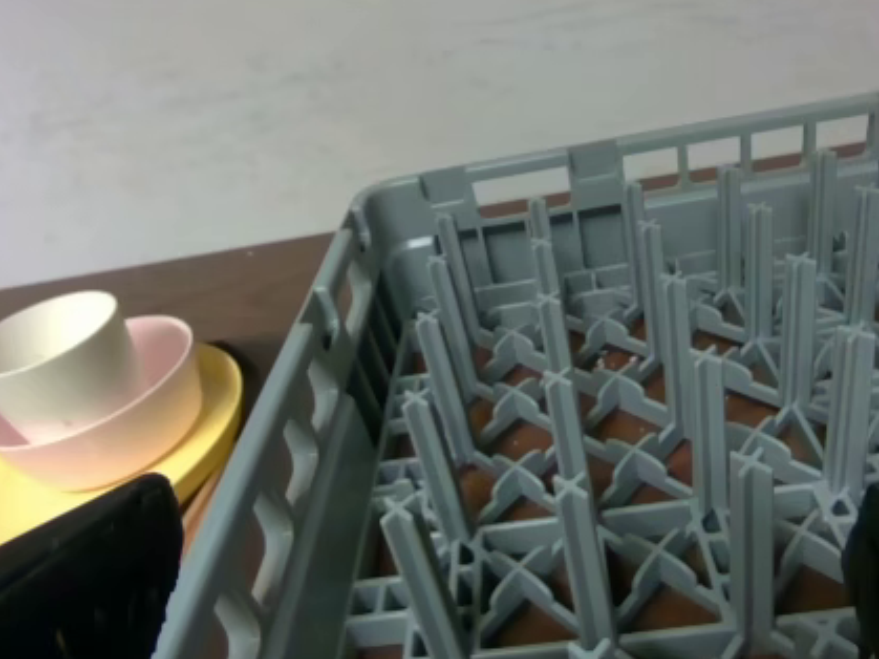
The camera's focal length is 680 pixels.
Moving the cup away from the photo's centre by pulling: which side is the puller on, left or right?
Left

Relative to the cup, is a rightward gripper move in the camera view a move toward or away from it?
Away from

